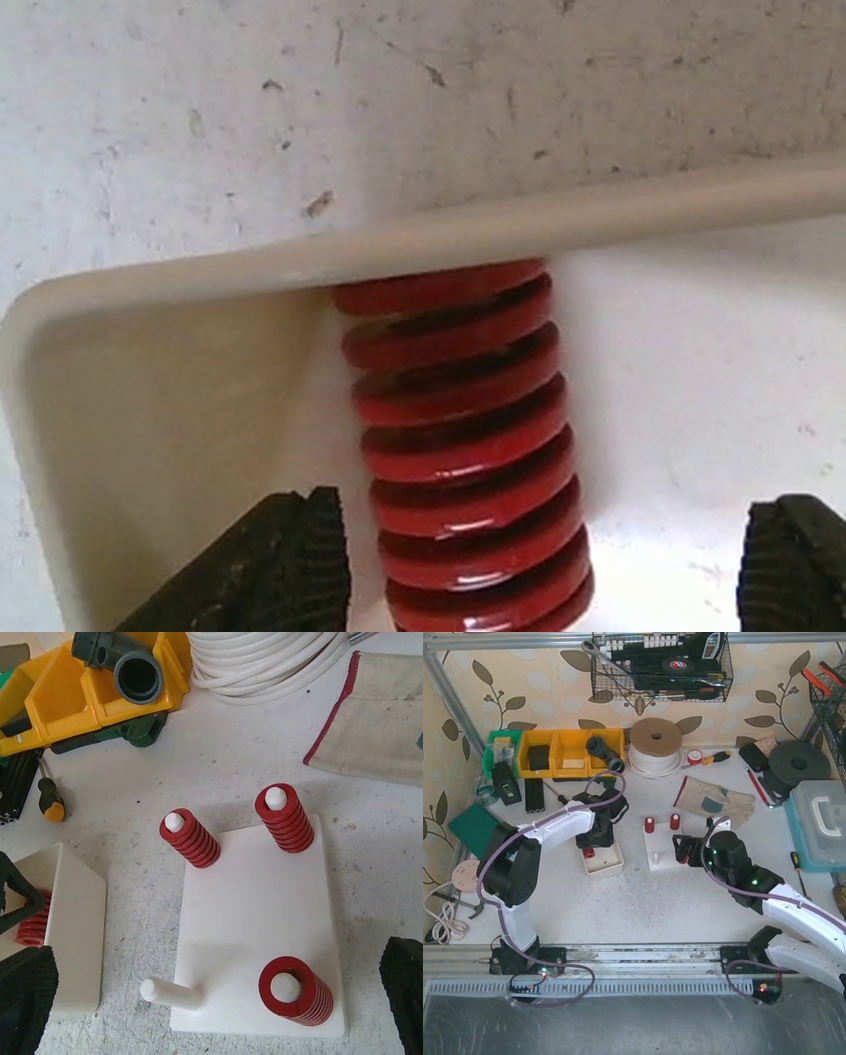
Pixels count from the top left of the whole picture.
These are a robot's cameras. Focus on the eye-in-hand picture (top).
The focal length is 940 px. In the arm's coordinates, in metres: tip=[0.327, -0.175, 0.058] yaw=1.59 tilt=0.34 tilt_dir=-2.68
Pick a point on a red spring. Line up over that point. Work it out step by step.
Red spring: at (467, 463)
Going straight down, the gripper lands at: (603, 394)
Gap right in the picture: about -0.015 m
Gap up in the picture: about -0.001 m
Picture right, in the arm's axes = (cos(yaw), sin(yaw)) = (cos(1.59), sin(1.59)) = (-0.019, 1.000)
Picture up, in the arm's axes = (-sin(yaw), cos(yaw)) = (-1.000, -0.019)
Move = gap right * picture right + gap up * picture up = -0.015 * (-0.019, 1.000) + (-0.001) * (-1.000, -0.019) = (0.001, -0.015) m
New position = tip + move = (0.327, -0.175) + (0.001, -0.015) = (0.328, -0.190) m
Length of the move = sqrt(0.001^2 + (-0.015)^2) = 0.015 m
Lined up before the move (within 0.02 m)? 0.015 < 0.02, so yes
